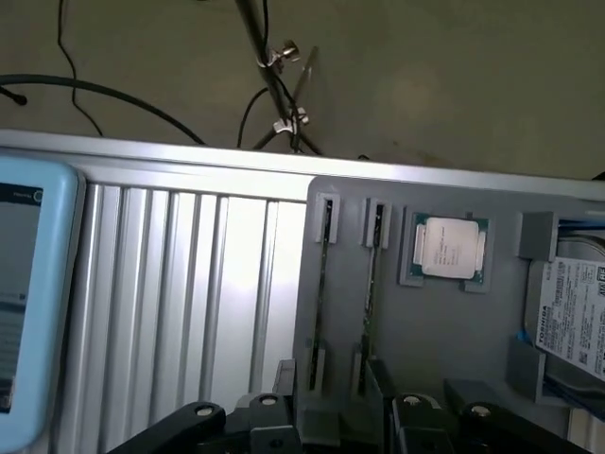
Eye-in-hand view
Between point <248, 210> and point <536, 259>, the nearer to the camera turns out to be point <536, 259>.
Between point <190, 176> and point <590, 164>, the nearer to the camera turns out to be point <190, 176>.
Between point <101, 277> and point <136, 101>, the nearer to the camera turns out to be point <101, 277>.
